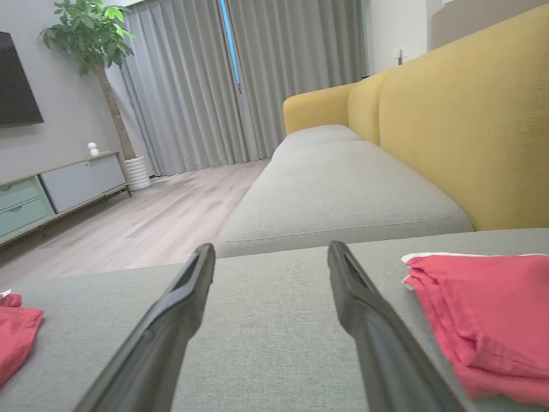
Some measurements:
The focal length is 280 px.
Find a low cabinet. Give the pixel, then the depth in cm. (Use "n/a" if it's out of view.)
<15, 208>, 179cm
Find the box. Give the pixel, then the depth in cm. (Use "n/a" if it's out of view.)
n/a
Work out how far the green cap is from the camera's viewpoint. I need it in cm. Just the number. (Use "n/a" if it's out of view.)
n/a
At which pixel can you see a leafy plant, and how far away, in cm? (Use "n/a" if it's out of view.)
<89, 34>, 270cm
